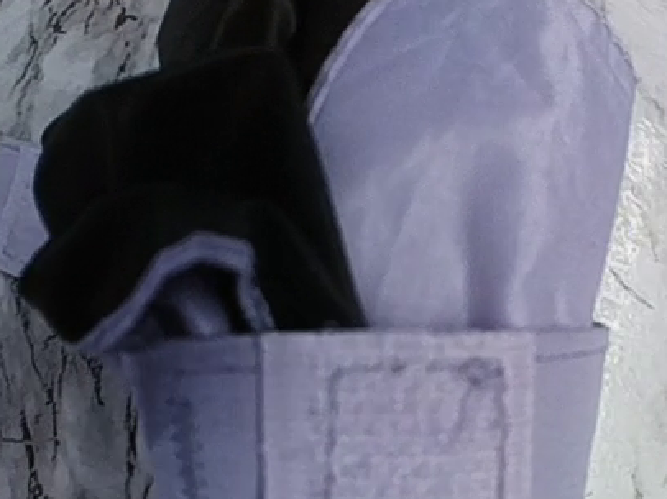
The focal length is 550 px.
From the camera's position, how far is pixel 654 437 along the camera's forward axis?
11.2 cm

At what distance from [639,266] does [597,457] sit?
4.6 centimetres

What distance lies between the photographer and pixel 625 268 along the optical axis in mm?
118

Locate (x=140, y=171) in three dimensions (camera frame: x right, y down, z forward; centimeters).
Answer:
(-1.6, -0.7, 4.3)

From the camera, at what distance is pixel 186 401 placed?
1.55 inches

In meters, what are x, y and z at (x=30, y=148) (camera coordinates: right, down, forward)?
(-0.074, -0.026, 0.122)

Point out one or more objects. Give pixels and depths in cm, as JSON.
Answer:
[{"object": "umbrella", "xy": [472, 171], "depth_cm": 4.3}]

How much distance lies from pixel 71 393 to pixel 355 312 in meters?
0.10

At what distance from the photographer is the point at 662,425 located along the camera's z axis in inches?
4.43

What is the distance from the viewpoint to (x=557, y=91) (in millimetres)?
46

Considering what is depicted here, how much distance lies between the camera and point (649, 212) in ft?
0.39

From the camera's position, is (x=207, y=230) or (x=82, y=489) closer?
(x=207, y=230)

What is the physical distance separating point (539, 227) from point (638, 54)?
11.5 cm

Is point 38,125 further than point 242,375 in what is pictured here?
Yes

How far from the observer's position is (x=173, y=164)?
4.3 centimetres

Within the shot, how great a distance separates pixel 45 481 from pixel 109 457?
0.063ft

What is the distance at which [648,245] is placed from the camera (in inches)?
4.67
